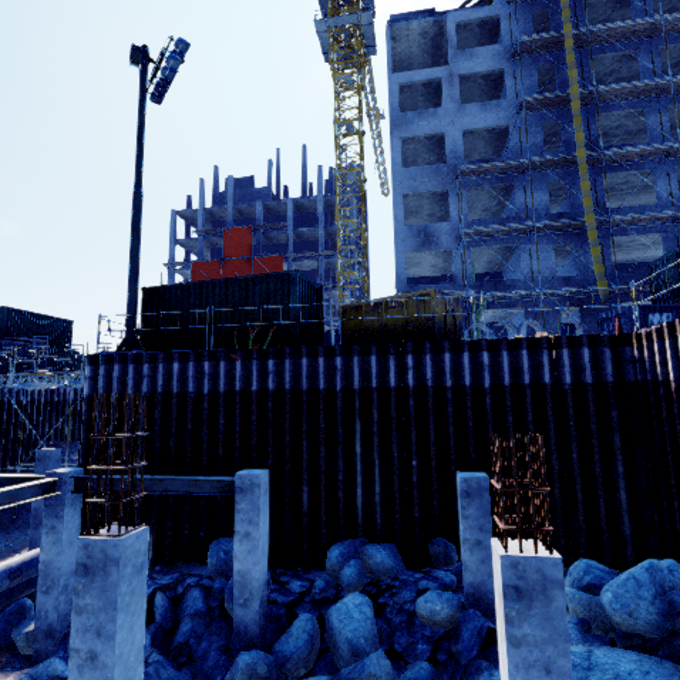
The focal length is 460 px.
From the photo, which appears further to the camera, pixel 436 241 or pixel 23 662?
pixel 436 241

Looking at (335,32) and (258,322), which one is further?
(335,32)

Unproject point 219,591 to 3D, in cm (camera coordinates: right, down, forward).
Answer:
(-299, 620, 1137)

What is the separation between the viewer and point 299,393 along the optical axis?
13.1 metres

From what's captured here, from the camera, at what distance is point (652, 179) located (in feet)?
97.5

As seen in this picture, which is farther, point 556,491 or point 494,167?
point 494,167

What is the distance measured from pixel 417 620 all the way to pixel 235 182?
221 feet

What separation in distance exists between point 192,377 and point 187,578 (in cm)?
535

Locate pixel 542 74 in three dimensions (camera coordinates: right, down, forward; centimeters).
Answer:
(1388, -1824, 3104)

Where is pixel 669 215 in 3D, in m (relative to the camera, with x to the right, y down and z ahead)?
(18.48, -7.03, 25.73)

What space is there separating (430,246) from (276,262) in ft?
94.4

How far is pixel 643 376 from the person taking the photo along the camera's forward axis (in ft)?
37.3

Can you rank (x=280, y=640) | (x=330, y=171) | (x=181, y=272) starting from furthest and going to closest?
1. (x=330, y=171)
2. (x=181, y=272)
3. (x=280, y=640)

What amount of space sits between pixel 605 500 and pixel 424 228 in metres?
21.0

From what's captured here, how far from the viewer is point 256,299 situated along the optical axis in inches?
585

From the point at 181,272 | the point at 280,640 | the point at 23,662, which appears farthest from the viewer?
the point at 181,272

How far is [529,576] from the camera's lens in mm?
4766

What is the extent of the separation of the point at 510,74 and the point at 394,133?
8209 mm

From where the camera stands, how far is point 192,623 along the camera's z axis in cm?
1064

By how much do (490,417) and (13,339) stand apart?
32948 mm

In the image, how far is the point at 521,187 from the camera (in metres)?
28.5

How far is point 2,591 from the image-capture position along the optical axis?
11.8 meters

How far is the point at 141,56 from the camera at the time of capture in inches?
644
